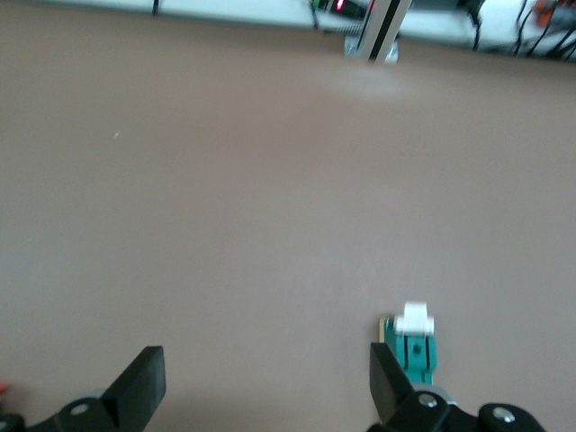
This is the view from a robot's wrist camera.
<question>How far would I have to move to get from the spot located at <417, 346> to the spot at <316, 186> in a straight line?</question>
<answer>20.7 centimeters</answer>
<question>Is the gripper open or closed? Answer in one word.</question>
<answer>open</answer>
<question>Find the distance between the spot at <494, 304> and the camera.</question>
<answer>40.2 centimeters</answer>
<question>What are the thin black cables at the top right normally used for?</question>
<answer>carrying power or signals</answer>
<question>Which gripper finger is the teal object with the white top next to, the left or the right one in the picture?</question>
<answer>the right finger</answer>
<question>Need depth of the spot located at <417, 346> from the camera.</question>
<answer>33.7 centimeters</answer>
